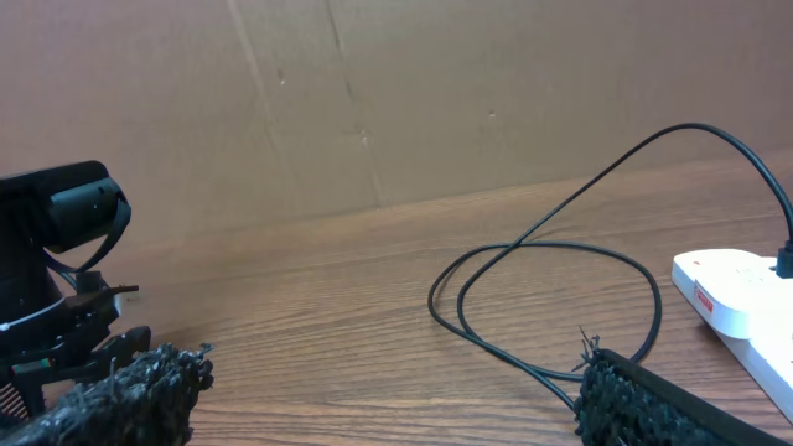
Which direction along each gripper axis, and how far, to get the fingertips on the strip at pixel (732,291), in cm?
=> 22.4 right, 8.1 down, 15.0 forward
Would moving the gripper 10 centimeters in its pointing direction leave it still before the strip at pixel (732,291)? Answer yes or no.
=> Yes.
